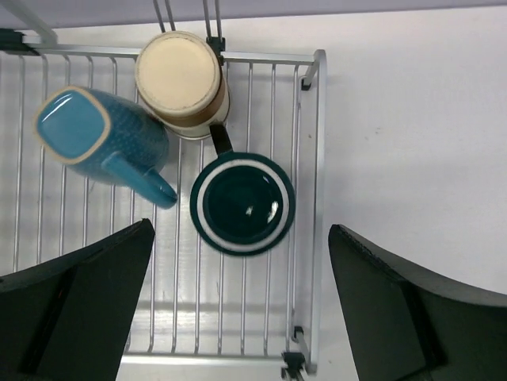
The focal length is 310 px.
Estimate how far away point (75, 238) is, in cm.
36.0
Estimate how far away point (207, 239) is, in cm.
23.6
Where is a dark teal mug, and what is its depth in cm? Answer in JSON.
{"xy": [243, 196], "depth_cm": 23.7}
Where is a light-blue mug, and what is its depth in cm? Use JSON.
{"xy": [96, 131], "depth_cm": 21.4}
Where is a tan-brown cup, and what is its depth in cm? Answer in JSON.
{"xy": [180, 81], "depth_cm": 23.4}
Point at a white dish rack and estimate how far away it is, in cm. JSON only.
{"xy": [214, 309], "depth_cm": 36.5}
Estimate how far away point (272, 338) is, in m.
0.367
